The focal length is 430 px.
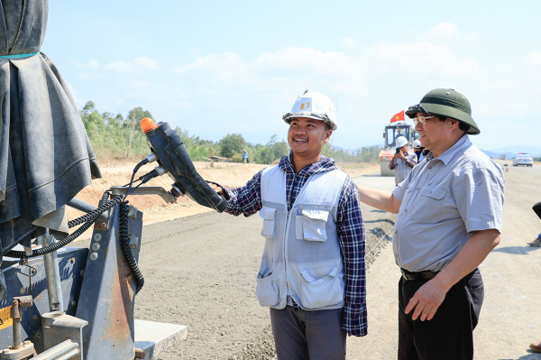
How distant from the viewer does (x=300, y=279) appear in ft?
8.06

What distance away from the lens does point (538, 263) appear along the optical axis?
725 centimetres

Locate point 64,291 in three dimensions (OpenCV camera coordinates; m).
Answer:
(-0.92, 0.50, 1.93)

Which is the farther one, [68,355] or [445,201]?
[445,201]

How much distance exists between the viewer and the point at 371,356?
423cm

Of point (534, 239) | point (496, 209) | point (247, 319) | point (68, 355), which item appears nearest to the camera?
point (68, 355)

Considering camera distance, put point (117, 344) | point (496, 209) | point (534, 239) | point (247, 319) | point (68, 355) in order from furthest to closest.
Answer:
point (534, 239) > point (247, 319) > point (496, 209) > point (117, 344) > point (68, 355)

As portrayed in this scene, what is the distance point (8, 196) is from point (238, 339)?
316 centimetres

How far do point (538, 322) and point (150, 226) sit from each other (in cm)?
771

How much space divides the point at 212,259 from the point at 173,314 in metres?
2.32

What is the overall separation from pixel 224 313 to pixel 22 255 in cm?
343

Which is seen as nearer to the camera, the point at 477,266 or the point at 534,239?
the point at 477,266

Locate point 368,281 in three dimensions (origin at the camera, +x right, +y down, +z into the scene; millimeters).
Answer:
(1447, 1493, 6410)

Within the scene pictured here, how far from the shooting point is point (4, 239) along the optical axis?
1.62m

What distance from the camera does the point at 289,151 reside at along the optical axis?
2.75m

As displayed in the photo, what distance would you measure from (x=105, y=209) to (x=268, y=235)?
100cm

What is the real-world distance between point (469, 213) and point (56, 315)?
221 cm

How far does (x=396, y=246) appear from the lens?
299 cm

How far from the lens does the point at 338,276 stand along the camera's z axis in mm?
2479

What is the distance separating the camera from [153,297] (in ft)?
17.6

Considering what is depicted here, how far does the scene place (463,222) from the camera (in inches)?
104

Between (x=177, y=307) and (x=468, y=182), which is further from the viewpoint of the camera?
(x=177, y=307)

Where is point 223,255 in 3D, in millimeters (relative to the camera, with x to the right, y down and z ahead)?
(-808, 1293, 7402)
